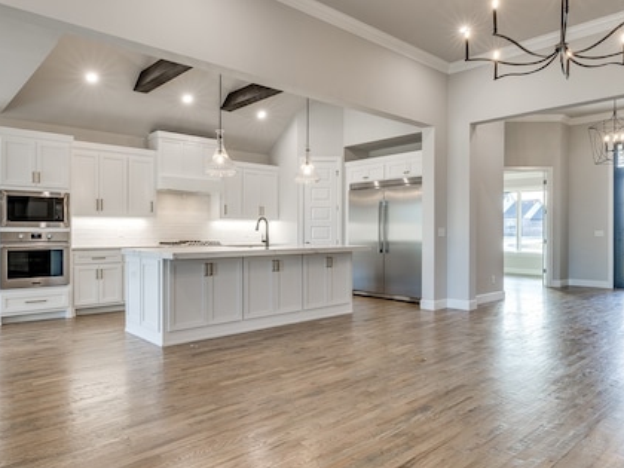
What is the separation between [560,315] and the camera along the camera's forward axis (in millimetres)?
5797

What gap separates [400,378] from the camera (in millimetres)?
3365

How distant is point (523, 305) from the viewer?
260 inches

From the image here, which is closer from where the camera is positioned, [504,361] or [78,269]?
[504,361]

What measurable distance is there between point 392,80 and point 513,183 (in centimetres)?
705

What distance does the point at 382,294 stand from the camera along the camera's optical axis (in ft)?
23.9

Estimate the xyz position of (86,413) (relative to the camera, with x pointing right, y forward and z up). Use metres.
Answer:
(-1.36, 2.75, -1.09)

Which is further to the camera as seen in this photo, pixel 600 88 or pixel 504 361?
pixel 600 88

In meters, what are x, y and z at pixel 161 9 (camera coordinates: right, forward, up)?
(-1.16, 3.54, 1.73)

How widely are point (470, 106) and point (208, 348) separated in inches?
182

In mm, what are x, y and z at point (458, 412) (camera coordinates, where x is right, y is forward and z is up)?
(889, 2724, -1083)

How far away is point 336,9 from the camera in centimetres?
470

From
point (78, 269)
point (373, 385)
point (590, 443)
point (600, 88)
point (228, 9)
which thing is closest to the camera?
point (590, 443)

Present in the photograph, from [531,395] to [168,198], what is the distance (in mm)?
6329

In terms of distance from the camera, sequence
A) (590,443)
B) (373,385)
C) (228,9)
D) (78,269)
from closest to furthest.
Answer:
(590,443)
(373,385)
(228,9)
(78,269)

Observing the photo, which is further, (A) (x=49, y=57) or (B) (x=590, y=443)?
(A) (x=49, y=57)

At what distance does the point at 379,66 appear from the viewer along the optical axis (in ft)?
17.6

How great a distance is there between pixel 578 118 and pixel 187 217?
25.0ft

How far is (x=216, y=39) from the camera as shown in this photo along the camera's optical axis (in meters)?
3.85

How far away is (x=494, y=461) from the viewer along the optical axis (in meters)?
2.14

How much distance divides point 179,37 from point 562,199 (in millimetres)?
7895

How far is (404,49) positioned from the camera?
5.65 m

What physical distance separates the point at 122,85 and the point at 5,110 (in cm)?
156
